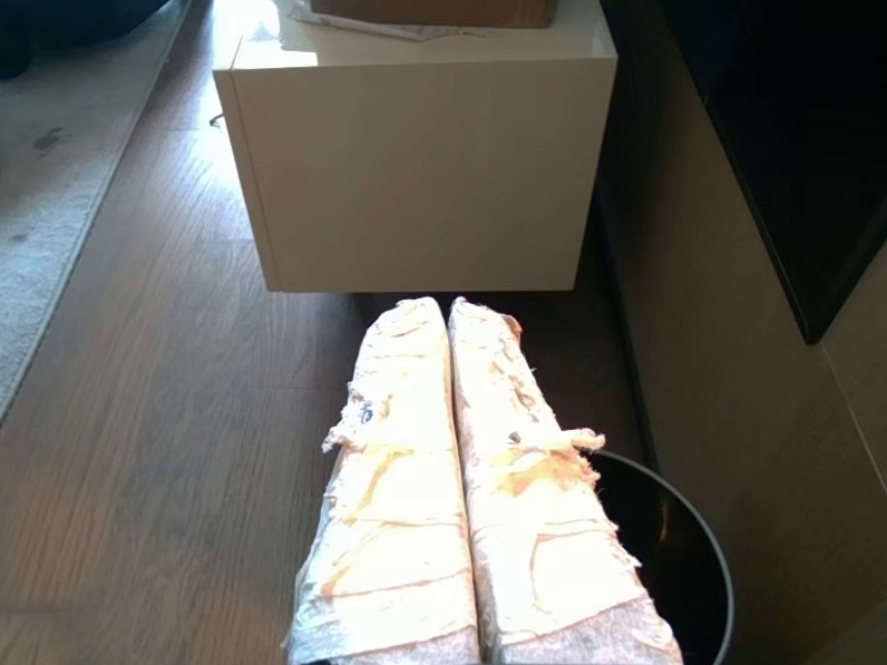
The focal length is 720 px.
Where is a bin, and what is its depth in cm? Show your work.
Position in the image: (674, 541)
Opposite edges: (631, 460), (725, 662)
Size in the image = sqrt((725 - 631)^2 + (662 - 460)^2) = 223 px
Real size ≈ 14.8 cm
Distance from the camera = focal length * real size / size in the image = 720 * 14.8 / 223 = 47.8 cm
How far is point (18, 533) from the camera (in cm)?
84.7
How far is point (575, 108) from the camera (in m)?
0.705
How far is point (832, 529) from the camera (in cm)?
43.7
